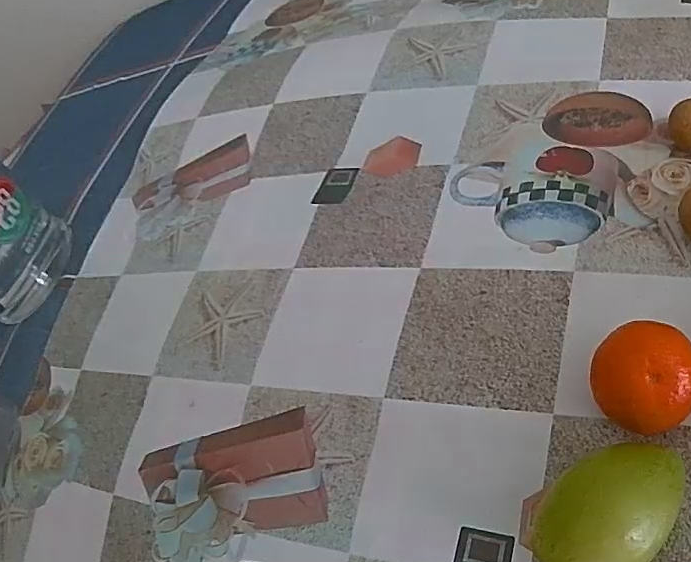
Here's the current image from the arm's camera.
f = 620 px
Operator: how far away is the point at 94,436 from the point at 183,19
Report lengths in inches.
Robot: About 17.3 inches.
Operator: Is the point at 97,188 less than 25 inches out from the lens? Answer yes or no.
Robot: Yes.
Operator: Can you see whether the point at 481,49 or the point at 183,19 is farther from the camera?
Robot: The point at 183,19.
